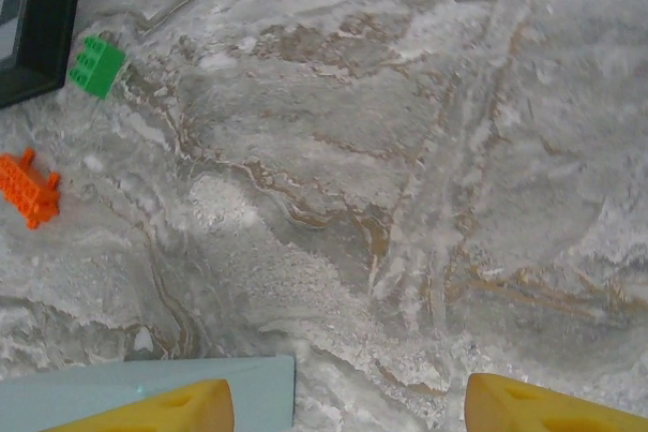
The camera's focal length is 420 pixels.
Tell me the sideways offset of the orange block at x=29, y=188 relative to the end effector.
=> 29.5 centimetres to the left, roughly.
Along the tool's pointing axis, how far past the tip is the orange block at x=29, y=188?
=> 30.3 centimetres along the approach axis.
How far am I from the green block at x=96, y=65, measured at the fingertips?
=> Around 40.6 centimetres to the green block at x=96, y=65.
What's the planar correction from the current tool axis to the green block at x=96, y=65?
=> Shift 22.2 centimetres to the left and 5.3 centimetres up.
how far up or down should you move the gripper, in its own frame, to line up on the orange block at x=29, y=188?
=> Move the gripper 5.1 centimetres down.
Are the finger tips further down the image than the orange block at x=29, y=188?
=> Yes.
